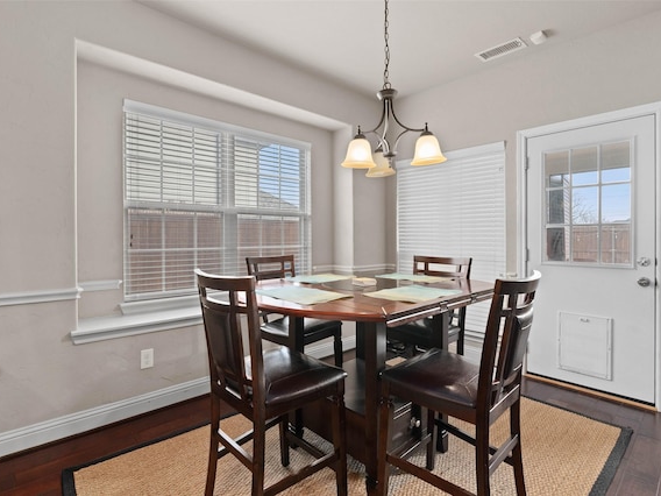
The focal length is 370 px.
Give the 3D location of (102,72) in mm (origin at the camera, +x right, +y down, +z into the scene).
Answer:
(-1604, -1233, 2540)

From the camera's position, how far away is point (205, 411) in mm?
2550

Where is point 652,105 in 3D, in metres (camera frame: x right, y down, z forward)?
(2.25, -1.00, 2.67)

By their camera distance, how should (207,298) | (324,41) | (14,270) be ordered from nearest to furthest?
(207,298) < (14,270) < (324,41)

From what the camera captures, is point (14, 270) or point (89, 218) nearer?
point (14, 270)

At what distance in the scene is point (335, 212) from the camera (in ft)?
13.6

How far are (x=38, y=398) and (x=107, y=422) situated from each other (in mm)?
435

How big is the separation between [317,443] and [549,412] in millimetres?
1646

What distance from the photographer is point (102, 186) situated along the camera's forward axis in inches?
101

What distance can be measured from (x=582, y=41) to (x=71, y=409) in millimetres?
4448

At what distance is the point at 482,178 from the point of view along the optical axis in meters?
3.57

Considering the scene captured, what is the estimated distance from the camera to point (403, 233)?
422cm

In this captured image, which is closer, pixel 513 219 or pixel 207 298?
pixel 207 298

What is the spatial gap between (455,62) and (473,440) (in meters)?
3.04

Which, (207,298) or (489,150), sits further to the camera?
(489,150)

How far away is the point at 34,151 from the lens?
2055 mm

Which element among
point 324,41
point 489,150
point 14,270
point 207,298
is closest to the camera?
point 207,298

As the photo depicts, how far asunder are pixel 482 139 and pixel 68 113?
3306 millimetres

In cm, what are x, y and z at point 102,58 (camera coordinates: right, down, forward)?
(-154, -128, 243)

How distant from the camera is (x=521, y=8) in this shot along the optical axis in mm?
2592

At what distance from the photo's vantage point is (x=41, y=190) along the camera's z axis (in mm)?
2087

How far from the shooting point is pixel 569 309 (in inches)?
120

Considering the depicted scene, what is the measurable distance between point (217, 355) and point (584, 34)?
138 inches
